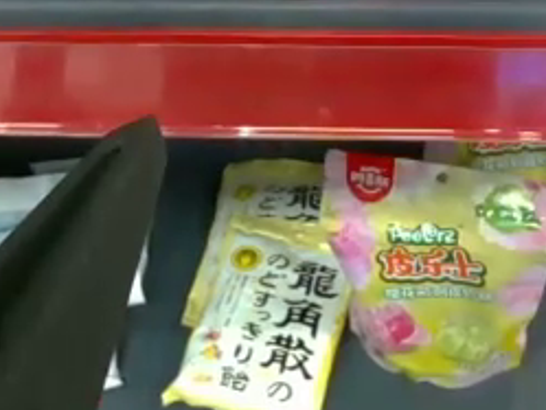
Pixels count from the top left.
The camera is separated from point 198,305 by 66.7 cm.
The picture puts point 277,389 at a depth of 60.2 cm.
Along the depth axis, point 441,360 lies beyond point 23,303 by 48.2 cm.
